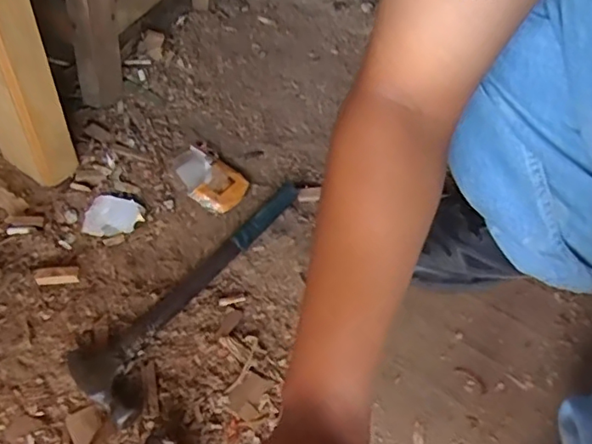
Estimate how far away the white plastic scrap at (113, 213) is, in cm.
67.4
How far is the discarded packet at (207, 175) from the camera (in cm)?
71.8
